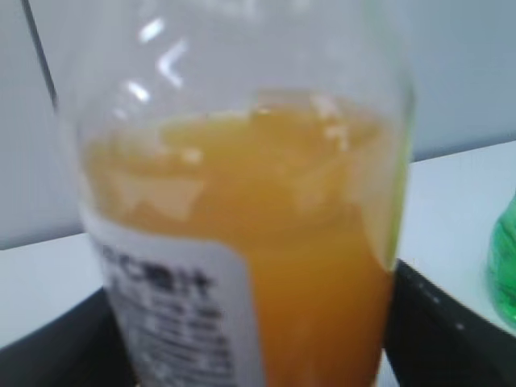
lateral offset of the bottle at x=497, y=264 from the gripper fingers? 0.088 m to the right
How far must I push the gripper forward so the fingertips line up with the bottle at x=497, y=264? Roughly 0.031 m
